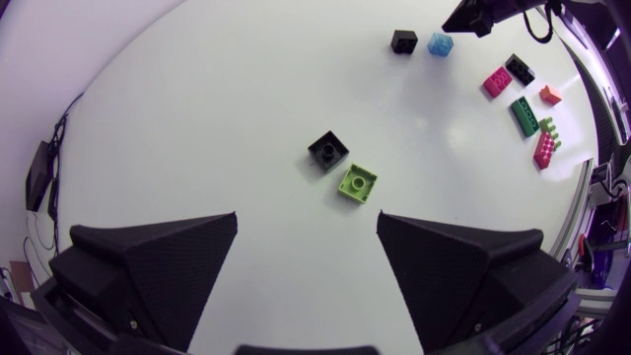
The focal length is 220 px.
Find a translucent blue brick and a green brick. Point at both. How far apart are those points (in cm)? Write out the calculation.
Translucent blue brick: pixel (441, 43), depth: about 25.3 cm
Green brick: pixel (358, 181), depth: about 23.0 cm
Gap in the image plane: about 24.2 cm
Depth gap = 25.3 - 23.0 = 2.3 cm
Straight-line distance = sqrt(gap in the image plane^2 + depth gap^2) = sqrt(24.2^2 + 2.3^2) = 24.3 cm
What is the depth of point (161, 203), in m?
0.257
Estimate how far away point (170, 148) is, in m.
0.276
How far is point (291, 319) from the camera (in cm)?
20.8
